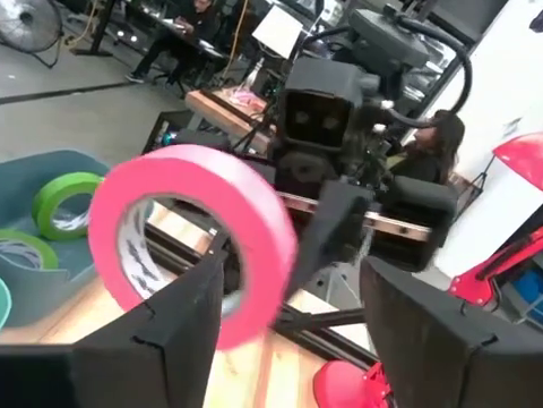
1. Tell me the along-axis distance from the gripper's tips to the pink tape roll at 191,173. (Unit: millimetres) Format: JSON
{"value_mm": 70}
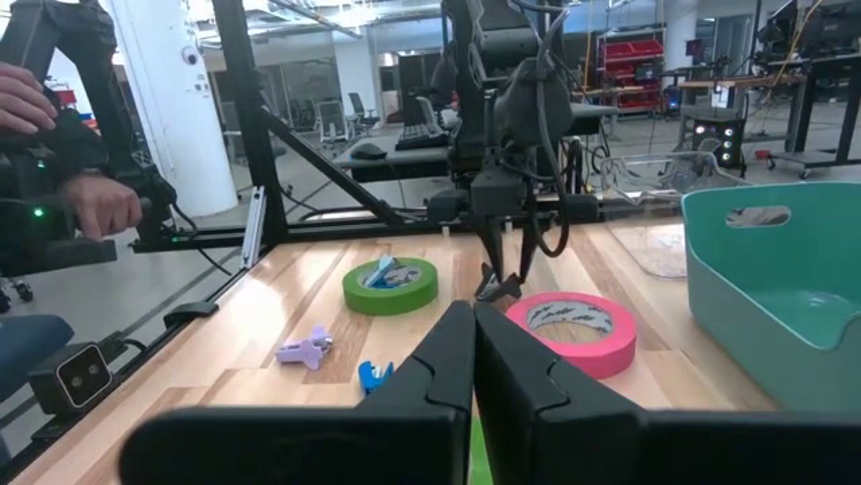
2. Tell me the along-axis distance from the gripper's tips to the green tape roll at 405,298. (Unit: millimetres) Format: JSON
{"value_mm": 355}
